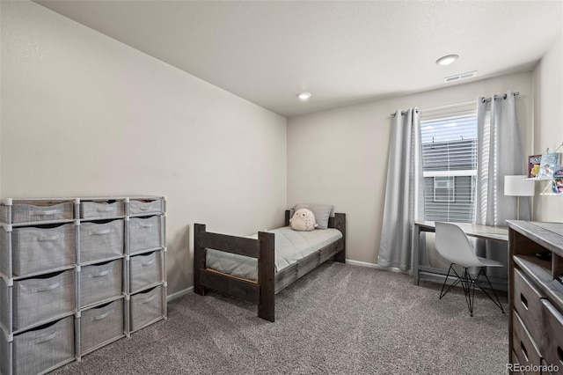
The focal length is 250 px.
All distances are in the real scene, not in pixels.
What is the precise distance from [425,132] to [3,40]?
4.06m

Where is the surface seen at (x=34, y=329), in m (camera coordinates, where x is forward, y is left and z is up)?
(1.51, 1.48, -0.85)

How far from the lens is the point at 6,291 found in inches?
55.8

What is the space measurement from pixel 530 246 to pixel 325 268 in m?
2.48

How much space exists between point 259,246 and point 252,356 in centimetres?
80

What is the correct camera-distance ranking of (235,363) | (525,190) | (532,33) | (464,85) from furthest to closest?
(464,85) → (525,190) → (532,33) → (235,363)

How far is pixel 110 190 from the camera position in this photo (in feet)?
6.82

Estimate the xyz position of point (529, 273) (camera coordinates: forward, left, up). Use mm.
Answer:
(1062, -1050, -364)

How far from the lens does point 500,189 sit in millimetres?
2689

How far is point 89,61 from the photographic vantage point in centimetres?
197

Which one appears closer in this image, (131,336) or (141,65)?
(131,336)

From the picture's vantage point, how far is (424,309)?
2357 millimetres

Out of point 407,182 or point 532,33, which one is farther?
point 407,182

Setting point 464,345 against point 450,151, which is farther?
point 450,151

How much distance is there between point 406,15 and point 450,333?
2414 mm

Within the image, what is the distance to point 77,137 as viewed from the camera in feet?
6.24

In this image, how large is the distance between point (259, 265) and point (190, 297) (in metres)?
0.96

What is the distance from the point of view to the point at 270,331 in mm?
1997

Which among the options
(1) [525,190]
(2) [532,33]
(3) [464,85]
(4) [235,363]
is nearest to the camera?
(4) [235,363]

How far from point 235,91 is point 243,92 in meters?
0.11

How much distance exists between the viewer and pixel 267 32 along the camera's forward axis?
6.47 feet

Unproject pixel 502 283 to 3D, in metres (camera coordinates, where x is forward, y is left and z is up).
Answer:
(2.62, -2.31, -1.01)

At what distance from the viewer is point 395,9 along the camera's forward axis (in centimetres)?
171
